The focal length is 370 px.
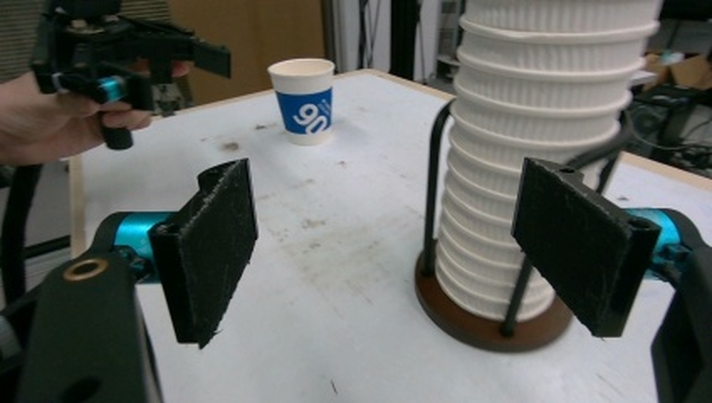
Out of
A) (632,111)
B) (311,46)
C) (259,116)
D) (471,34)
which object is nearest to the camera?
(471,34)

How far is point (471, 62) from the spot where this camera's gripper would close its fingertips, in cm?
9.8

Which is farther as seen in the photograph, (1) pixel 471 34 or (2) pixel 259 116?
(2) pixel 259 116

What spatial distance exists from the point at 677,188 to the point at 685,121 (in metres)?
1.601

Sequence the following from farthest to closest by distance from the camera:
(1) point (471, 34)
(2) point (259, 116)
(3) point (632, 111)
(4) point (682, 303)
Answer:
(3) point (632, 111), (2) point (259, 116), (1) point (471, 34), (4) point (682, 303)

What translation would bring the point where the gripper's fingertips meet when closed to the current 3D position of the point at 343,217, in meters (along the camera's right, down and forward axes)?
(-0.020, 0.006, 0.225)

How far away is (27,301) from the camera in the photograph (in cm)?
6.7

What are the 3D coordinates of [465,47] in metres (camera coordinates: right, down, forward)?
(0.052, -0.072, 0.169)

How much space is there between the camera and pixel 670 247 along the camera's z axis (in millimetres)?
75

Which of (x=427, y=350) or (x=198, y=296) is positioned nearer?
(x=198, y=296)

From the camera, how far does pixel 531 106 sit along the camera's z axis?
0.494ft

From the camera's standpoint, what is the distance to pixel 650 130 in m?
1.442

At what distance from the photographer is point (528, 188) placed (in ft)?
0.338

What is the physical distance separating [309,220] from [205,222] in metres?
0.256

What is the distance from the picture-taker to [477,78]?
6.44 inches

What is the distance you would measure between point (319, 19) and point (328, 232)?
1.967m

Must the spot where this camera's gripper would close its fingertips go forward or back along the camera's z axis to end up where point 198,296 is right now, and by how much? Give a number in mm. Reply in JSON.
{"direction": "back", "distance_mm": 36}

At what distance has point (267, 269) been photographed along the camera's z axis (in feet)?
0.932

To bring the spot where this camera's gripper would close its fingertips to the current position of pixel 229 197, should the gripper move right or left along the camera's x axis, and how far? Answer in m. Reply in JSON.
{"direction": "left", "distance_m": 0.041}

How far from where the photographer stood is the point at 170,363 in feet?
0.723

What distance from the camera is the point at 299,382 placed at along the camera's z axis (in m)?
0.207

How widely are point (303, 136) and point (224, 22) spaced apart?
159.5cm

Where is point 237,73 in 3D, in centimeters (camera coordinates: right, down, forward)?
(-60.5, -66.7, 187.4)

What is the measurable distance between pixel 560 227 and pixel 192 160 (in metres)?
0.440

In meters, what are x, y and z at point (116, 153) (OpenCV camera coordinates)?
(-0.312, -0.064, 0.475)

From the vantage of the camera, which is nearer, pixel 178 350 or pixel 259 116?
pixel 178 350

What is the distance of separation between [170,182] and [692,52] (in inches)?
127.93
